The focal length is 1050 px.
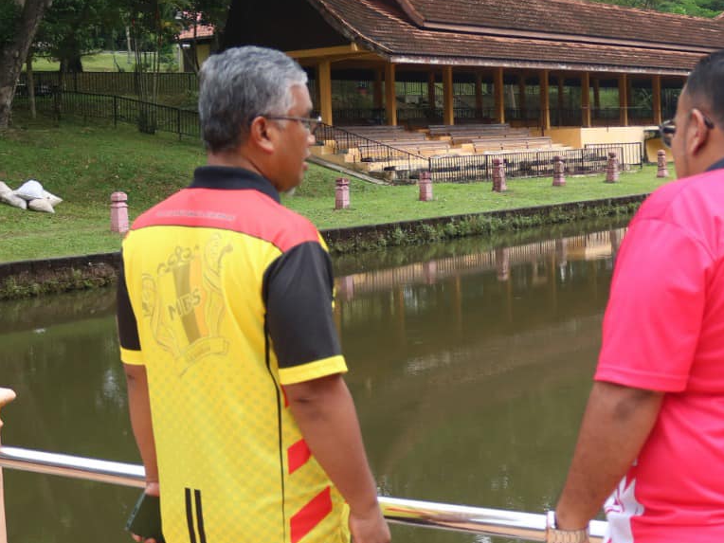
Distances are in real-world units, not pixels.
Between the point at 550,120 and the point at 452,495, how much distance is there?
2437 cm

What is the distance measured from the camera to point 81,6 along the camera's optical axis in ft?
73.1

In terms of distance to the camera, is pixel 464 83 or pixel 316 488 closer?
pixel 316 488

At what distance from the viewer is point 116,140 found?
2117 cm

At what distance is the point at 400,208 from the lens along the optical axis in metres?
17.2

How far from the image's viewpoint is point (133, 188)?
17.8 meters

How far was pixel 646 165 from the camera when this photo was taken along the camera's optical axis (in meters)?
27.7

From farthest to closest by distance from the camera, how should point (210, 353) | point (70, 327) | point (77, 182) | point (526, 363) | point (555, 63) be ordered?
point (555, 63) > point (77, 182) > point (70, 327) > point (526, 363) > point (210, 353)

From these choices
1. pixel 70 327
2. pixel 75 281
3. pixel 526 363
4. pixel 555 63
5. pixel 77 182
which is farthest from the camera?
pixel 555 63

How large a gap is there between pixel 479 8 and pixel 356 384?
19.7m

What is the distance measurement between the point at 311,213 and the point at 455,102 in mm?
12716

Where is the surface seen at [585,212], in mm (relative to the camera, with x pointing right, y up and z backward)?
(3925, 1023, -18227)

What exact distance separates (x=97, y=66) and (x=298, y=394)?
1695 inches

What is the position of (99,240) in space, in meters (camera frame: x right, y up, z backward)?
(-3.22, 0.41, -13.69)

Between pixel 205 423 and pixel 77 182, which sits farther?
pixel 77 182

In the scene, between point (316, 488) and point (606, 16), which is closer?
point (316, 488)

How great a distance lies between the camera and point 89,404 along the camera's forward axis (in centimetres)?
781

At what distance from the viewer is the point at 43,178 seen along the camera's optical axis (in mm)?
17603

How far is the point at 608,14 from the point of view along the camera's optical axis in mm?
29833

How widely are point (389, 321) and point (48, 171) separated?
962cm

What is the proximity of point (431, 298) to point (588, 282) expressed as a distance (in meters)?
2.05

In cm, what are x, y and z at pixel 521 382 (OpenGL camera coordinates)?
(122, -85, -806)

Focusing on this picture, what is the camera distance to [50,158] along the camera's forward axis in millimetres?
18592
